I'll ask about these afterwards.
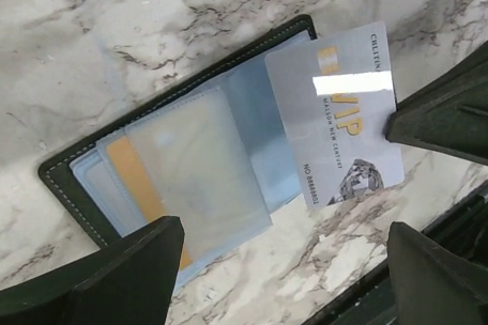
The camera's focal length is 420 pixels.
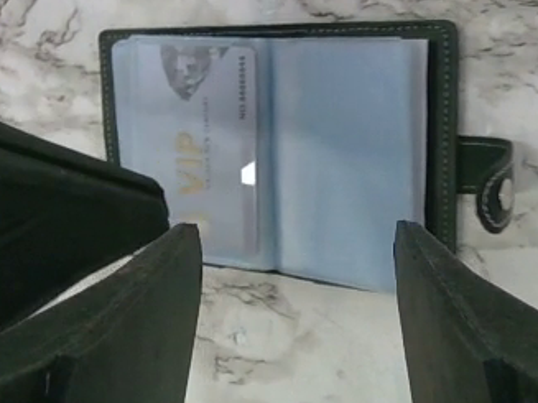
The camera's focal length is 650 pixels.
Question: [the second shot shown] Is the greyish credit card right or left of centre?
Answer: left

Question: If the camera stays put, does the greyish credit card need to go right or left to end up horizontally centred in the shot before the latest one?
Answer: left

